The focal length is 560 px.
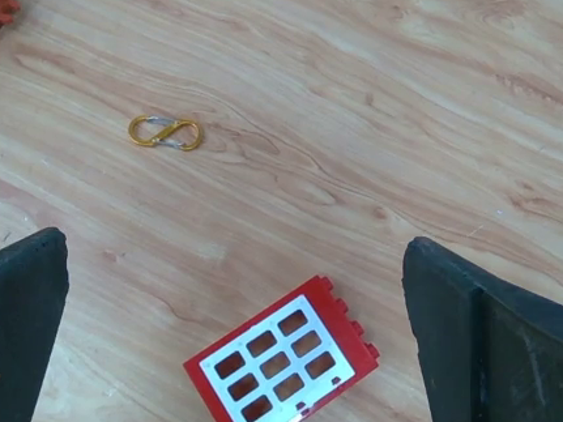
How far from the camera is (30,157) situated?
1.248 feet

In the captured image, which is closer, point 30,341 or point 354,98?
point 30,341

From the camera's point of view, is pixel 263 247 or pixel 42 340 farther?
pixel 263 247

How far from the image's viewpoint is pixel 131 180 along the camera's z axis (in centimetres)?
38.1

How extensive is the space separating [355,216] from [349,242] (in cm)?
1.9

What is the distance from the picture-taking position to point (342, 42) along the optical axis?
1.359 ft

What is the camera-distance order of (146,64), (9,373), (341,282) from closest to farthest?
(9,373)
(341,282)
(146,64)

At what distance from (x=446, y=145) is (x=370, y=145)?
0.178 feet

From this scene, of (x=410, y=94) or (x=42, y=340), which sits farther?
(x=410, y=94)

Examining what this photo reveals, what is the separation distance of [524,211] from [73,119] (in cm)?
32.1

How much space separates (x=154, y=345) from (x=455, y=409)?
0.275 m

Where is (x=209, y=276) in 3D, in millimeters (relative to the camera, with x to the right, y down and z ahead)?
(-48, 43, 371)

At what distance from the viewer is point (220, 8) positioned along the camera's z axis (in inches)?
16.32

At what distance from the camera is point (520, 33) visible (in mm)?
425

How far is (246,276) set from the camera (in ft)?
1.222

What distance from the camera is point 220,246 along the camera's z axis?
37.6cm

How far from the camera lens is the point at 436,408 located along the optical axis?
0.412 feet

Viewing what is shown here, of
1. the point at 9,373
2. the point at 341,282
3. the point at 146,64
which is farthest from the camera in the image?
the point at 146,64

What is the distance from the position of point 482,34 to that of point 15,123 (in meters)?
0.351

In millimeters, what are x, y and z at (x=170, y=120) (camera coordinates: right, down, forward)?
(-79, -64, 391)

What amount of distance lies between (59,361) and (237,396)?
0.118 m

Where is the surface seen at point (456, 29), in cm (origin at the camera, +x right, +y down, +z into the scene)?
(13.2, -13.8, 42.2)

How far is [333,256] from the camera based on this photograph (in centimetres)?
37.9
